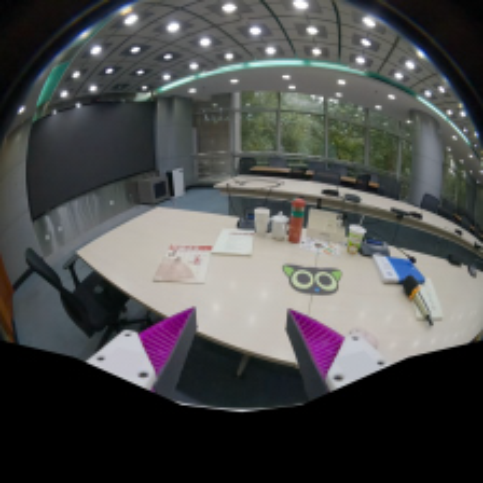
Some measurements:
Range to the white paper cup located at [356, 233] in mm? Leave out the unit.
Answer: 765
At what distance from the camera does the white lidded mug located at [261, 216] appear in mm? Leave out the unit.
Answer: 946
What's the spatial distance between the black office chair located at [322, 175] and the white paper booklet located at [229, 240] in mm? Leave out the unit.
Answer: 2491
